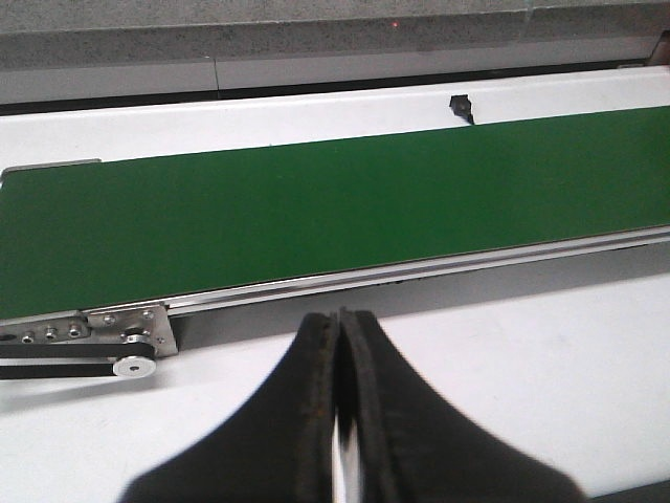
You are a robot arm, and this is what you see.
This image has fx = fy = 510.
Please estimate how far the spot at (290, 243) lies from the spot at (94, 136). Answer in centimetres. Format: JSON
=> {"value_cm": 31.1}
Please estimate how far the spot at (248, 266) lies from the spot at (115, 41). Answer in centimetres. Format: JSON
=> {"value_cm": 33.1}
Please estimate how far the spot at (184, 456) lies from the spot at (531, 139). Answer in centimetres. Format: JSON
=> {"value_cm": 47.4}
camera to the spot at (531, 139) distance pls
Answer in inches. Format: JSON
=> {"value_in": 18.8}
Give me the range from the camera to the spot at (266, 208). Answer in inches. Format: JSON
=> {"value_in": 16.2}
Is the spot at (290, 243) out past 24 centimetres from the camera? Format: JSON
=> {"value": true}
